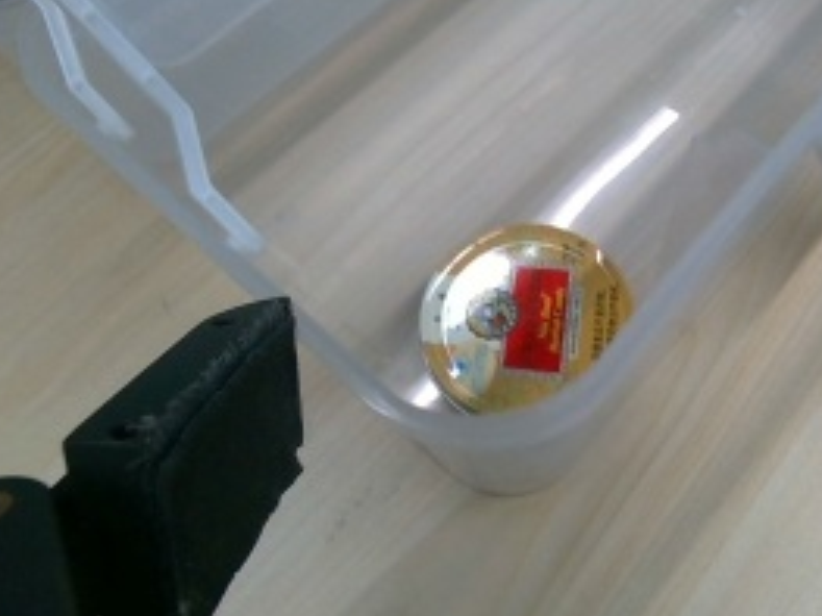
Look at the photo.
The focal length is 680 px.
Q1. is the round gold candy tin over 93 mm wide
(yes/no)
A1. No

